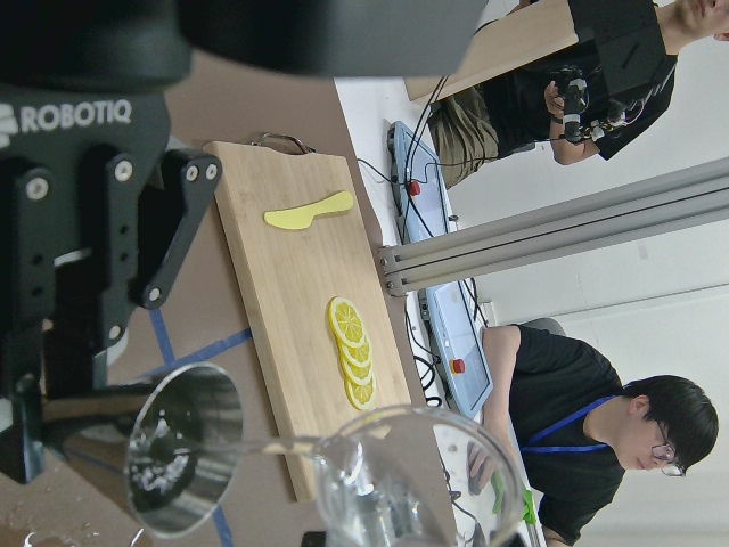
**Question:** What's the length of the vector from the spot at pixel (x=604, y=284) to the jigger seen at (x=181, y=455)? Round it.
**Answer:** 2.5 metres

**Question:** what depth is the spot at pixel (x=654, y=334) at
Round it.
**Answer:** 2.4 metres

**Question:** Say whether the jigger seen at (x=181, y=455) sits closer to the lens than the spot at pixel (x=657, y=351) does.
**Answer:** yep

